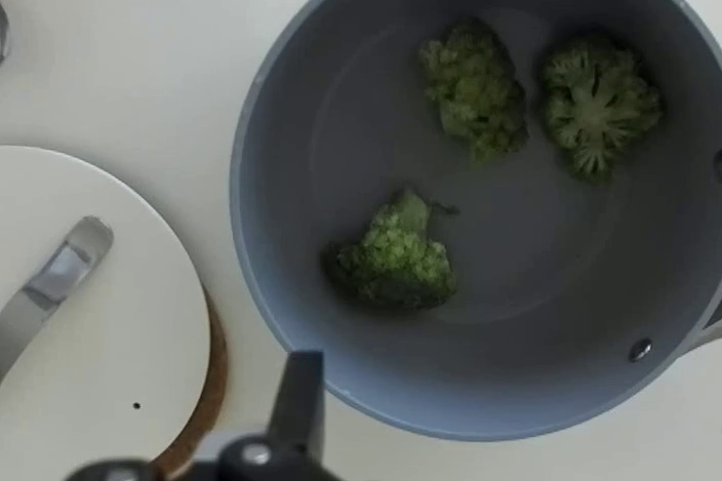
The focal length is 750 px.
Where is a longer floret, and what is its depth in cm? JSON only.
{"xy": [476, 90], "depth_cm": 33.9}
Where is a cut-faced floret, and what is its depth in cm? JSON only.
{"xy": [599, 105], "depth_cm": 35.4}
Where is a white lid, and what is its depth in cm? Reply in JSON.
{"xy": [80, 387], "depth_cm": 42.4}
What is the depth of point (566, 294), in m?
0.398
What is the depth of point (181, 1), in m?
0.378
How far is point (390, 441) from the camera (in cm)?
45.0
